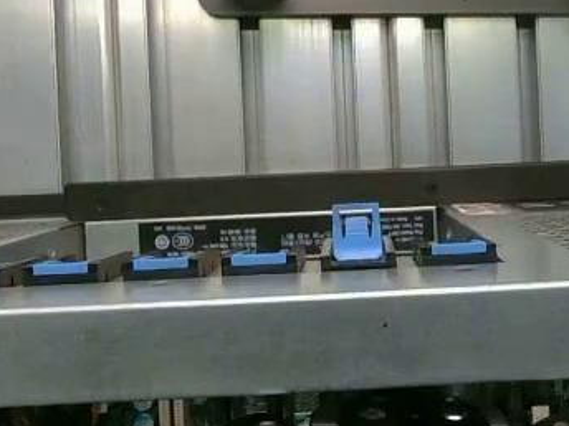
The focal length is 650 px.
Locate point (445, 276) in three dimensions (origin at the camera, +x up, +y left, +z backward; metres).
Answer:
(-0.012, -0.031, -0.124)

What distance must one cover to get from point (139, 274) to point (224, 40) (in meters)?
0.165

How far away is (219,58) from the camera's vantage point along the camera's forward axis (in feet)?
0.927

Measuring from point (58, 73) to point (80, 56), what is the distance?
0.012m

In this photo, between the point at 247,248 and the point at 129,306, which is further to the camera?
the point at 247,248

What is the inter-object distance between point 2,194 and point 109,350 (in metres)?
0.199

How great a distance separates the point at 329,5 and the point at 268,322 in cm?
19.0

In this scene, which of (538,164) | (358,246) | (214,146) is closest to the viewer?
(358,246)

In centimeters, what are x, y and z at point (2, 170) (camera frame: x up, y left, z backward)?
(1.9, 12.0, -29.5)

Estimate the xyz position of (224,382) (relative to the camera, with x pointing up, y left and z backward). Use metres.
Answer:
(-0.029, 0.010, -0.119)

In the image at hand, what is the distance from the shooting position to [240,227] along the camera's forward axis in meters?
0.268

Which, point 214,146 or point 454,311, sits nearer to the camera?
point 454,311

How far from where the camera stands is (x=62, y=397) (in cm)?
12.3

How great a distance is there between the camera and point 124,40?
0.287 metres

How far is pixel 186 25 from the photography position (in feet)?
0.930

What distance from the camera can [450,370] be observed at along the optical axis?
0.375 ft

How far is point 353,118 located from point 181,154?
0.075 metres

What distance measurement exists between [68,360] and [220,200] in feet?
0.505

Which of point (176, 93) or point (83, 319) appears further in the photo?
point (176, 93)

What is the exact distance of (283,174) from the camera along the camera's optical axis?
0.271 meters

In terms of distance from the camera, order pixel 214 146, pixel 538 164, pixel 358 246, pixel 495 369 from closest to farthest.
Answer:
pixel 495 369, pixel 358 246, pixel 538 164, pixel 214 146

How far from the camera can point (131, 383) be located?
121mm

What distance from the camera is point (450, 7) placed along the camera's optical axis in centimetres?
26.7
